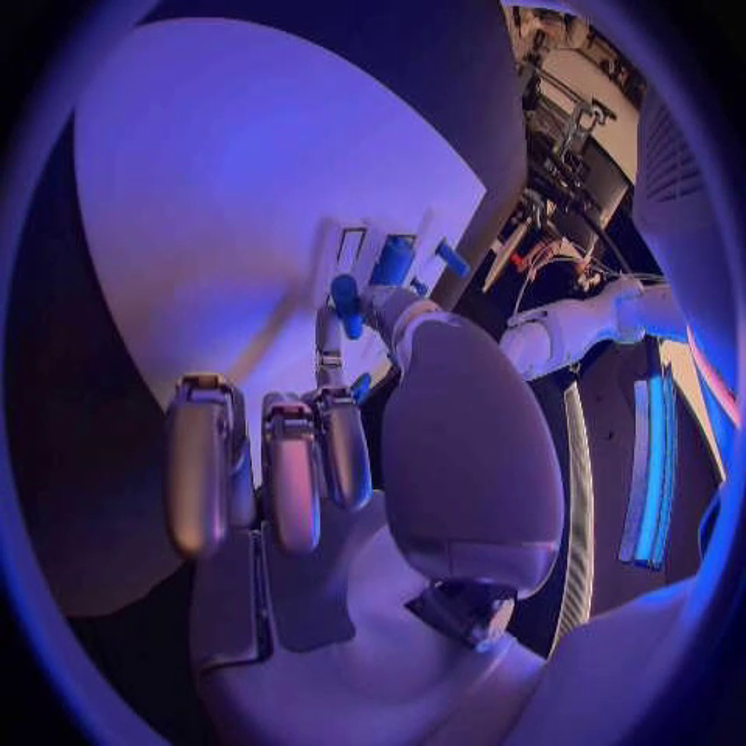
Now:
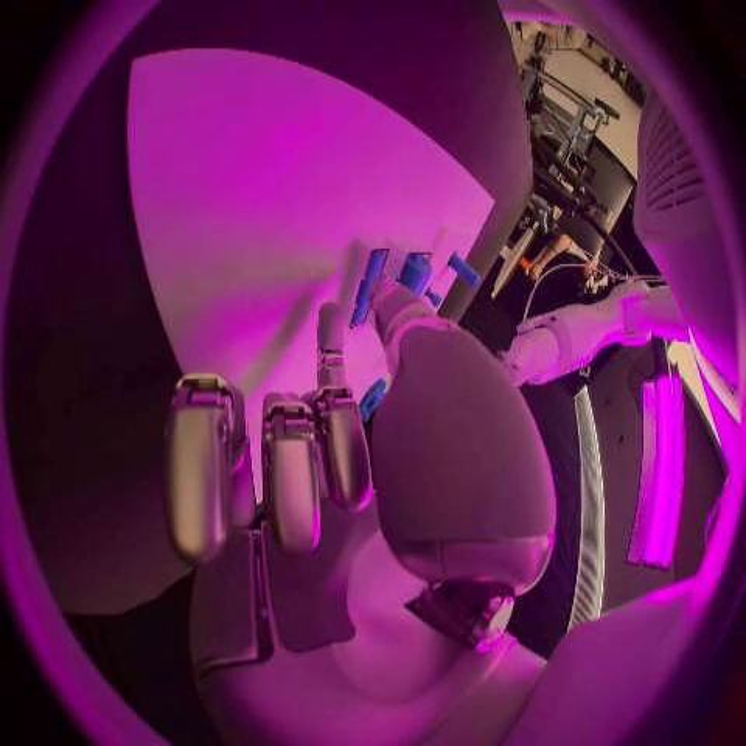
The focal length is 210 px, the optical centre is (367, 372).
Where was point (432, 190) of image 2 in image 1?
[419, 171]
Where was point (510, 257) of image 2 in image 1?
[502, 251]
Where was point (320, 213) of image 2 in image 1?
[289, 189]
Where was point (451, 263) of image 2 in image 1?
[439, 251]
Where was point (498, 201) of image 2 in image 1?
[490, 191]
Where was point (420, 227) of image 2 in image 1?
[405, 211]
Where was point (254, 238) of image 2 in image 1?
[213, 217]
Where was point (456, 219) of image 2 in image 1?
[445, 206]
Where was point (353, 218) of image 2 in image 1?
[328, 196]
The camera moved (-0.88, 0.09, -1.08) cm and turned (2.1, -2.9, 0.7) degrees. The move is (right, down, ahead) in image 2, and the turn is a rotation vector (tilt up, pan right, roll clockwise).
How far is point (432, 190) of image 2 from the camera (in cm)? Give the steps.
Match in image 1: (419, 171)
Lens distortion: too large to triangulate
Depth by eye: about 13.9 cm
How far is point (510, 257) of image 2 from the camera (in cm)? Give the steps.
Match in image 1: (502, 251)
Lens distortion: too large to triangulate
Depth by eye: about 124.1 cm
